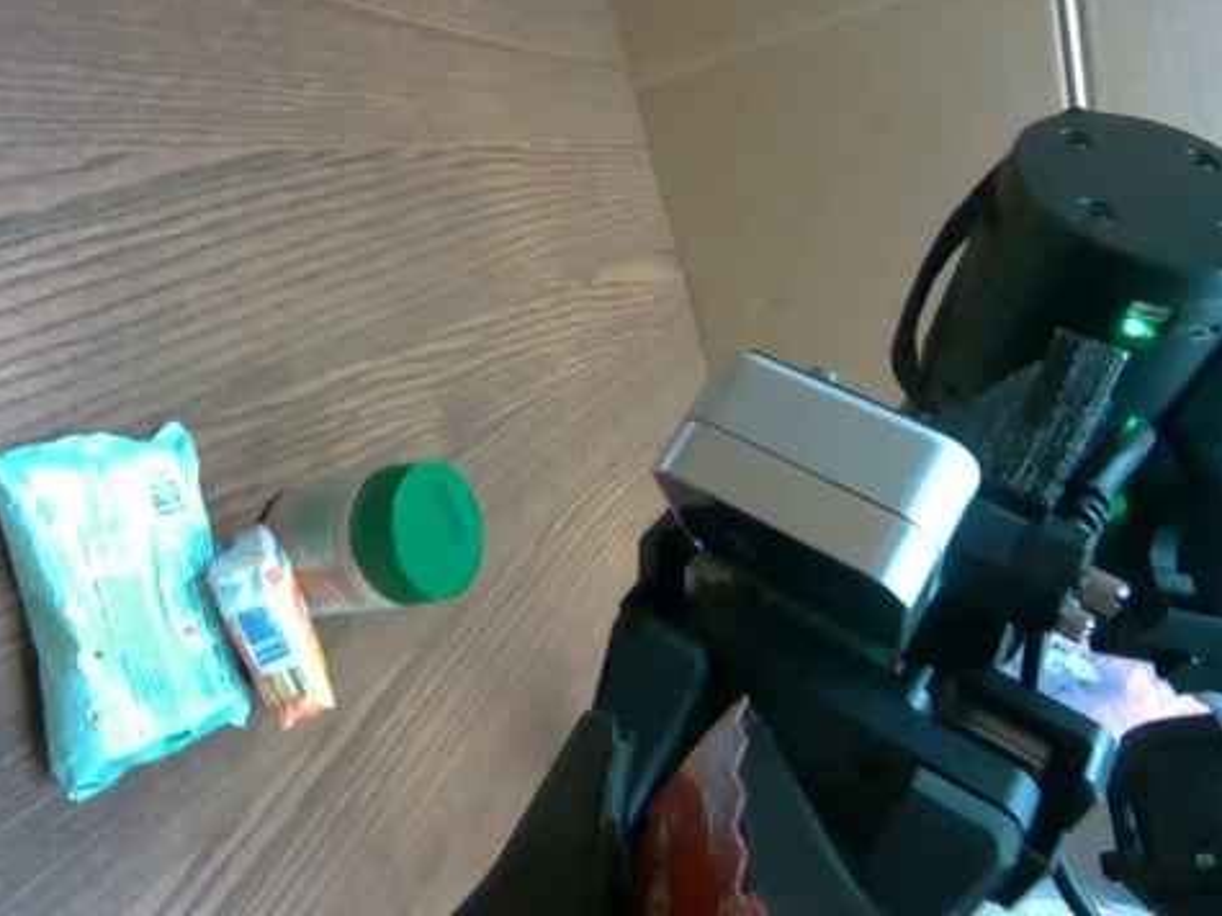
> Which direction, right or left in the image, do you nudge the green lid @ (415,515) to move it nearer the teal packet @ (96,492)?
left
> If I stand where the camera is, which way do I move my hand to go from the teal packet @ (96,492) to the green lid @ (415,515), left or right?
right
